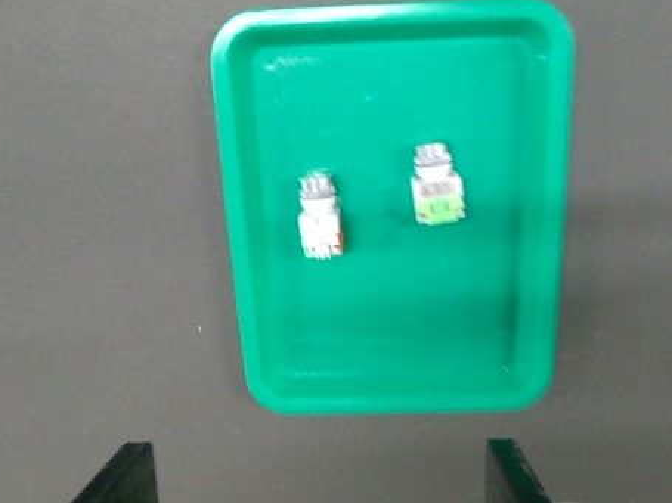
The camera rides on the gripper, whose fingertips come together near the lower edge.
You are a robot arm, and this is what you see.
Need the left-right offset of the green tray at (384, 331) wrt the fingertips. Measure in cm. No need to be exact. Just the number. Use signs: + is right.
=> 3
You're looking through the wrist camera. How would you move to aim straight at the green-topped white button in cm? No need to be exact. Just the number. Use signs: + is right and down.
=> [7, -10]
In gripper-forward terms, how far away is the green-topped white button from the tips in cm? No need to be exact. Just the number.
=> 29
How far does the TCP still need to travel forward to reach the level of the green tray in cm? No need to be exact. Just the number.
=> 34
